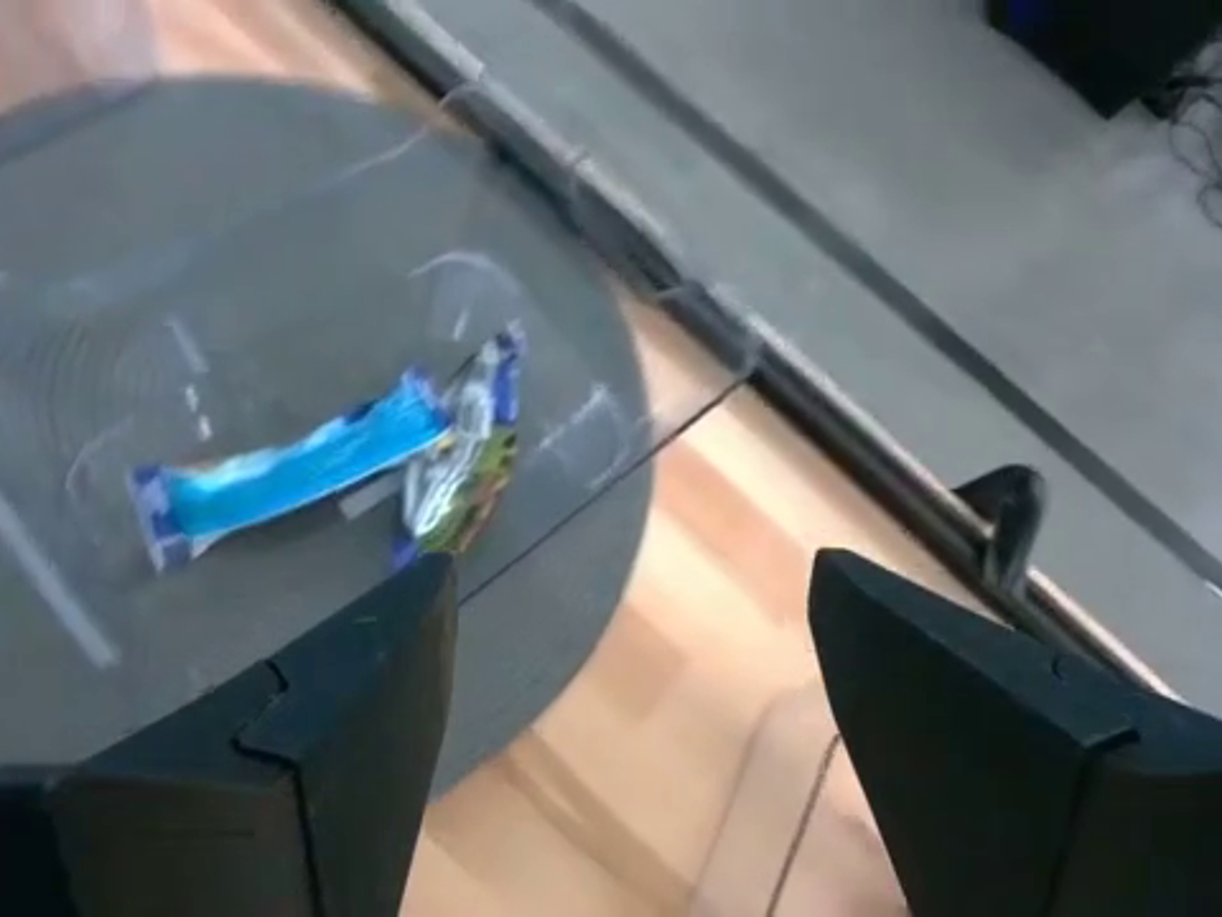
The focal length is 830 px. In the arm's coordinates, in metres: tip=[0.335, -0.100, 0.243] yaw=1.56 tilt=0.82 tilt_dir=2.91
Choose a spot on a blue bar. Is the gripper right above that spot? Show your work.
Blue bar: at (286, 472)
Going straight down, the gripper lands at: (457, 758)
Gap right in the image ≈ -0.078 m
Gap up in the image ≈ 0.104 m
Image right, in the arm's axes = (cos(yaw), sin(yaw)) = (cos(1.56), sin(1.56)) = (0.011, 1.000)
Image up, in the arm's axes = (-sin(yaw), cos(yaw)) = (-1.000, 0.011)
Move = gap right × image right + gap up × image up = -0.078 × (0.011, 1.000) + 0.104 × (-1.000, 0.011) = (-0.105, -0.077) m
New position = tip + move = (0.335, -0.100) + (-0.105, -0.077) = (0.230, -0.177) m
Length of the move = √((-0.105)² + (-0.077)²) = 0.130 m
Lined up (within 0.02 m)? 0.130 ≥ 0.02, so no
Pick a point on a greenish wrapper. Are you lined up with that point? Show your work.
Greenish wrapper: at (459, 497)
Going straight down, the gripper lands at: (457, 758)
Gap right in the image ≈ -0.007 m
Gap up in the image ≈ 0.103 m
Image right, in the arm's axes = (cos(yaw), sin(yaw)) = (cos(1.56), sin(1.56)) = (0.011, 1.000)
Image up, in the arm's axes = (-sin(yaw), cos(yaw)) = (-1.000, 0.011)
Move = gap right × image right + gap up × image up = -0.007 × (0.011, 1.000) + 0.103 × (-1.000, 0.011) = (-0.103, -0.006) m
New position = tip + move = (0.335, -0.100) + (-0.103, -0.006) = (0.232, -0.106) m
Length of the move = √((-0.103)² + (-0.006)²) = 0.103 m
Lined up (within 0.02 m)? 0.103 ≥ 0.02, so no
